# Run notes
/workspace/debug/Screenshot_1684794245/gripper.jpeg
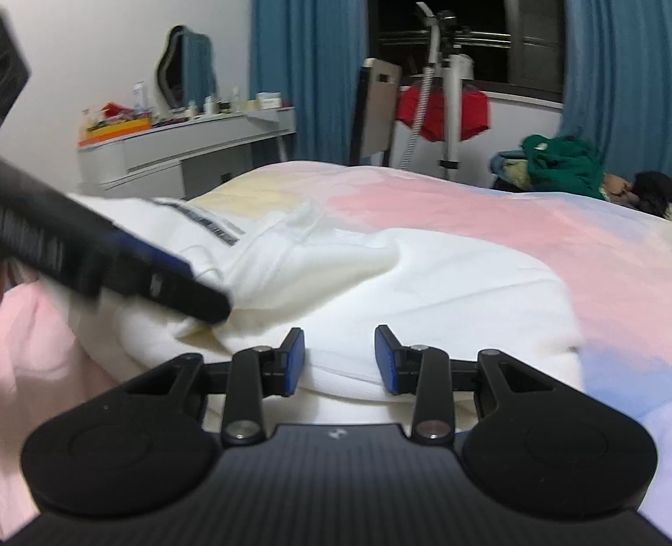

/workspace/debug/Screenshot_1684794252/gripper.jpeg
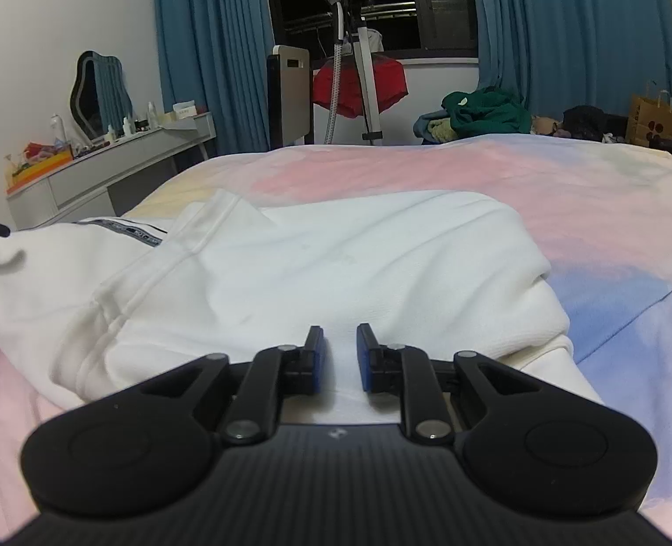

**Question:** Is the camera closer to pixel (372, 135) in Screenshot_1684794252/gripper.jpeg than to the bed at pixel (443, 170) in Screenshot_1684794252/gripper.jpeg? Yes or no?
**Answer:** no

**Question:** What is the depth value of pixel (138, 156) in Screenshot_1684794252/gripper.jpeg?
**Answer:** 128.3 centimetres

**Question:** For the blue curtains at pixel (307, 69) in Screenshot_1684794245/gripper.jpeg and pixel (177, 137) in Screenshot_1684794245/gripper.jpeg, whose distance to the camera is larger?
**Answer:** the blue curtains at pixel (307, 69) in Screenshot_1684794245/gripper.jpeg

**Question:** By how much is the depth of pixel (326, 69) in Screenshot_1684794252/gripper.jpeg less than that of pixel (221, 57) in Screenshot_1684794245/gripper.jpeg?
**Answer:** 55.6 centimetres

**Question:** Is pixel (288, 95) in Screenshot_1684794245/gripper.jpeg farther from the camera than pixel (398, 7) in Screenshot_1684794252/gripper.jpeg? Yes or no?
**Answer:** yes

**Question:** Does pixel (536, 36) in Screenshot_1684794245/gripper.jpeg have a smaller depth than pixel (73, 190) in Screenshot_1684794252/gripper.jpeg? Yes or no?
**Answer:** no

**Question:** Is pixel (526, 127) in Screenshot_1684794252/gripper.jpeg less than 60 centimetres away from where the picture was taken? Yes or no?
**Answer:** no

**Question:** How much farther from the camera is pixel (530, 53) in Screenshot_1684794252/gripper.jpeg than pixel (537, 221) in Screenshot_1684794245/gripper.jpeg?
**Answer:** 70.5 centimetres

